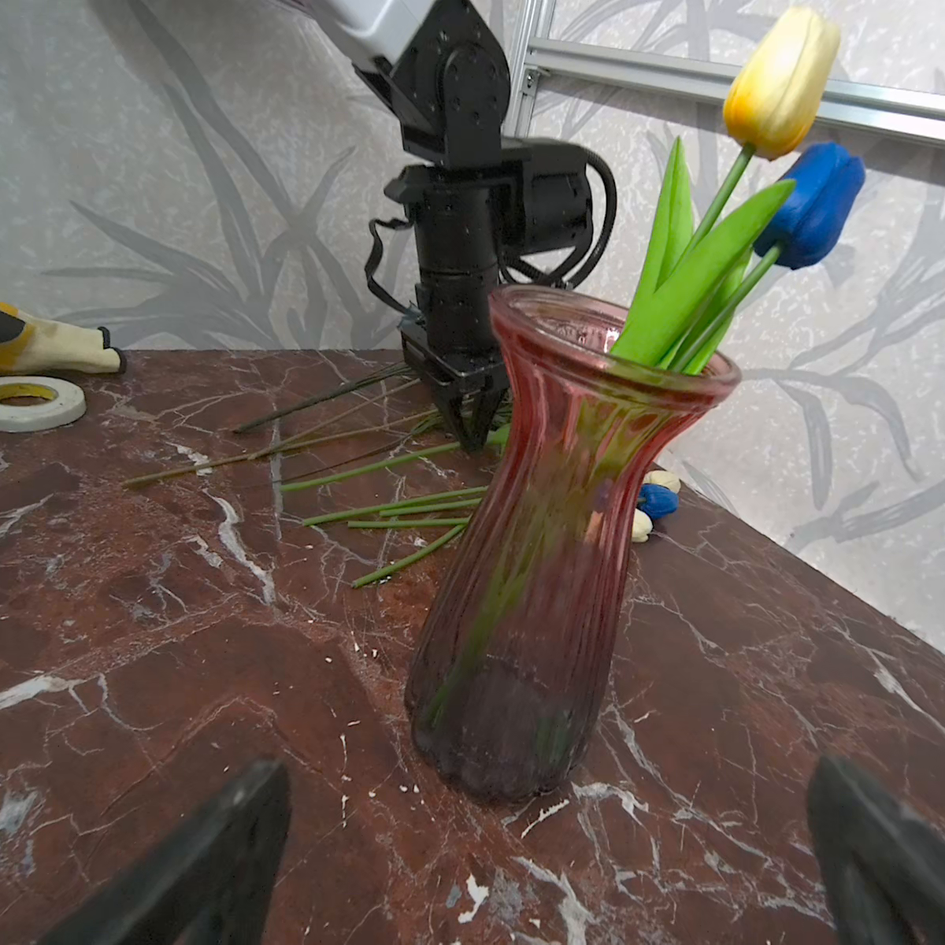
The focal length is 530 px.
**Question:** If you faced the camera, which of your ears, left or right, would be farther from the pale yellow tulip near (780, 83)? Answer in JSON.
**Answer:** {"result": "right"}

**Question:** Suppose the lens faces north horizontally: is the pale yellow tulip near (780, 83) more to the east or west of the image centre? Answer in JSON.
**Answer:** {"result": "east"}

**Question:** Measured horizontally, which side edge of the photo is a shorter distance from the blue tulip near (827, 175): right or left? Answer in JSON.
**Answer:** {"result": "right"}

